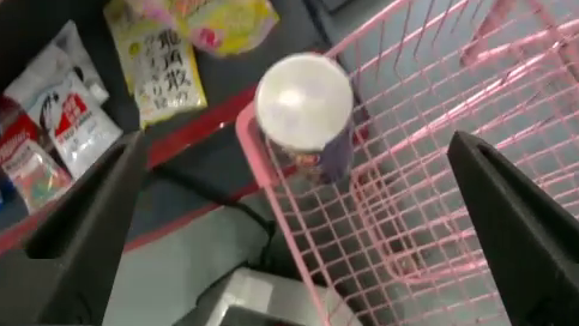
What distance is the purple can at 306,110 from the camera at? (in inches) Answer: approximately 10.9 inches
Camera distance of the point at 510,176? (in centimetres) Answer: approximately 10.9 centimetres
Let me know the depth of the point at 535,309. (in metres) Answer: approximately 0.088 metres
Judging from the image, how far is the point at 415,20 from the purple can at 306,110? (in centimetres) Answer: approximately 95.6 centimetres
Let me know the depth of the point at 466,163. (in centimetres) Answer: approximately 12.1 centimetres
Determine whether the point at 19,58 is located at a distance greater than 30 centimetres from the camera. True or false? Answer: true
